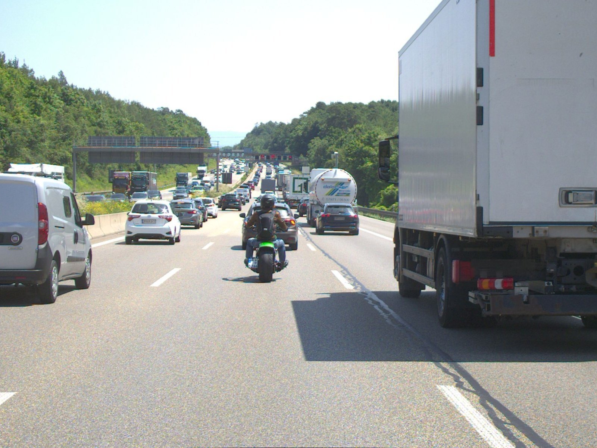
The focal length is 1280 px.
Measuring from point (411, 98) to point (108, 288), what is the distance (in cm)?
616

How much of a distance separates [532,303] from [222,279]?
12667 millimetres

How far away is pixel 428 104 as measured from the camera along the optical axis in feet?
58.7

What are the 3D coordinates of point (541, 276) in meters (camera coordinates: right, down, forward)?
(2.38, 0.51, 12.53)

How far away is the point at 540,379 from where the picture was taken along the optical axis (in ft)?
36.6

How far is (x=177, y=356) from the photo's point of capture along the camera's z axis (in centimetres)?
1251

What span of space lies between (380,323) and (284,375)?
16.6ft

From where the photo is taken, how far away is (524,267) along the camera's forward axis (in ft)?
40.8

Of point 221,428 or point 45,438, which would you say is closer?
point 45,438

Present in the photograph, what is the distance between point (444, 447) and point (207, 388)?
2.95 m

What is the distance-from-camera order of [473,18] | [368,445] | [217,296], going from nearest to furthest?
[368,445] → [473,18] → [217,296]

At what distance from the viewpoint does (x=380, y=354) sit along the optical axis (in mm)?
12921

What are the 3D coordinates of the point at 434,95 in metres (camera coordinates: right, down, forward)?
(1.80, -1.69, 16.97)

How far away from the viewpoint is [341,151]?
72.2 m

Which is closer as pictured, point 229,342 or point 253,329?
point 229,342

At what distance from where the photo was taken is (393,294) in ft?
69.1

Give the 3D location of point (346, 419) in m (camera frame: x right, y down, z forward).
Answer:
(0.34, 1.39, 9.13)

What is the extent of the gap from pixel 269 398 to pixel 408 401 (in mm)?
1079

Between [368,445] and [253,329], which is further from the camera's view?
[253,329]

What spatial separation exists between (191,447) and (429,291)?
472 inches

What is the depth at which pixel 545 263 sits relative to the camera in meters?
14.1

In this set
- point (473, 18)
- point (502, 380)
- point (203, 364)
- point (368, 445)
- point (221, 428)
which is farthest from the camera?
point (473, 18)

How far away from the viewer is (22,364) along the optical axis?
11753 mm
